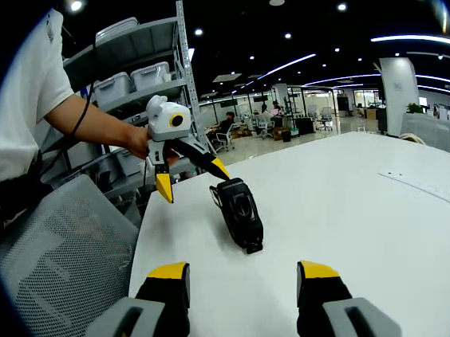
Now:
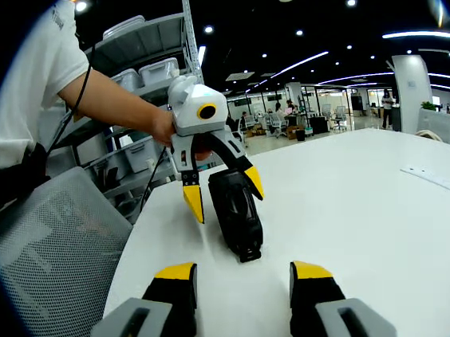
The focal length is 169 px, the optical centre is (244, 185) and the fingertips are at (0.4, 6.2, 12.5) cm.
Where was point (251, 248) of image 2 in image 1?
[255, 242]
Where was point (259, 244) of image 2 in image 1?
[261, 239]
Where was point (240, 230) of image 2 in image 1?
[244, 228]
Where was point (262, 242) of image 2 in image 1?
[263, 237]
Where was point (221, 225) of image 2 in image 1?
[227, 224]
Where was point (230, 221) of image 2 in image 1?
[238, 221]
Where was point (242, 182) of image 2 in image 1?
[246, 189]
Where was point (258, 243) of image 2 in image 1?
[260, 238]
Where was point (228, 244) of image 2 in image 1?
[235, 240]
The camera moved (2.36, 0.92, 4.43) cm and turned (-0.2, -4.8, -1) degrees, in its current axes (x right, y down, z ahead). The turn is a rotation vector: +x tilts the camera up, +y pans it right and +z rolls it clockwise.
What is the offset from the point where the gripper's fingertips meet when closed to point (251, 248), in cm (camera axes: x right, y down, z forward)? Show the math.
Same point in image 1: (255, 242)
Lens distortion: small
With the camera's turn undone = (255, 242) rotated by (0.2, 4.8, 1) degrees = (268, 242)
Parallax in x = 268 − 251 = 17 px
Pixels from centre = 268 − 244 = 24 px
Depth = (focal length × move right − pixels from centre × move ahead) ÷ parallax = (169 × 2.36 − 24 × 4.43) ÷ 17 = (398.84 − 106.32) ÷ 17 = 292.52 ÷ 17 = 17.2 cm
Right of the camera ≈ 0.8 cm
Down from the camera ≈ 6.8 cm
Offset = (right, down, depth) − fingertips = (0.8, 6.8, 17.2) − (0.4, 6.2, 12.5) = (0.4, 0.6, 4.7) cm
Between the fingers? no
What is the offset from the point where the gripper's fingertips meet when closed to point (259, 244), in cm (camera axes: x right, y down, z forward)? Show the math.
Same point in image 1: (261, 239)
Lens distortion: small
With the camera's turn undone = (261, 239) rotated by (0.2, 4.8, 1) degrees = (274, 239)
Parallax in x = 274 − 259 = 15 px
Pixels from centre = 274 − 244 = 30 px
Depth = (focal length × move right − pixels from centre × move ahead) ÷ parallax = (169 × 2.36 − 30 × 4.43) ÷ 15 = (398.84 − 132.9) ÷ 15 = 265.94 ÷ 15 = 17.7 cm
Right of the camera ≈ 1.7 cm
Down from the camera ≈ 6.5 cm
Offset = (right, down, depth) − fingertips = (1.7, 6.5, 17.7) − (0.4, 6.2, 12.5) = (1.3, 0.3, 5.2) cm
Between the fingers? no
